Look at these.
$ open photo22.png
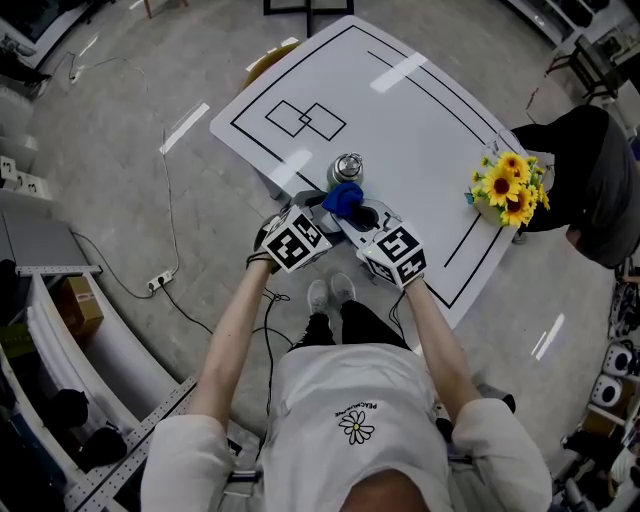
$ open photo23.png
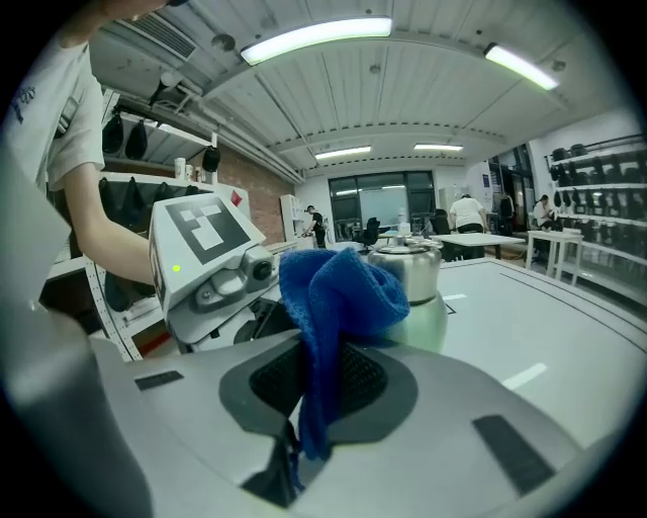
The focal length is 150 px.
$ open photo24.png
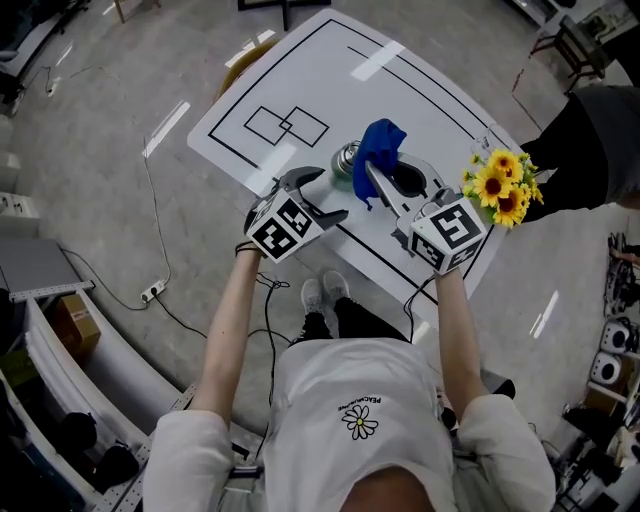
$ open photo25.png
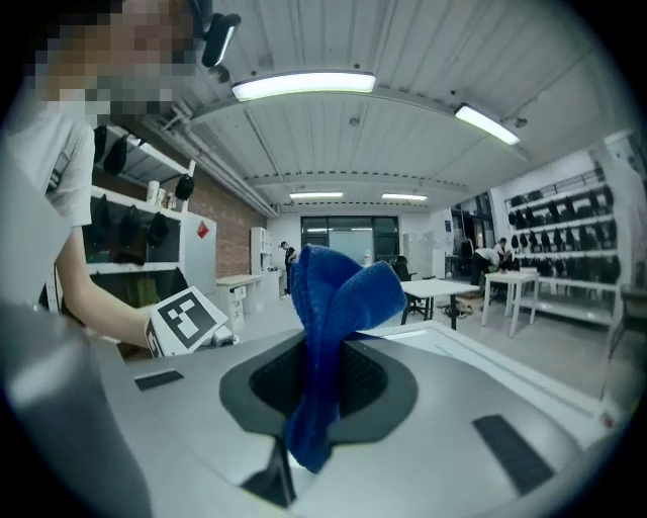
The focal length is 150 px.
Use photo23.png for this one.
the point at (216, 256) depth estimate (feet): 0.3
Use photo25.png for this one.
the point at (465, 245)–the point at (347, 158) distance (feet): 16.5
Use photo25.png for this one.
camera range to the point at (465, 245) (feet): 13.8
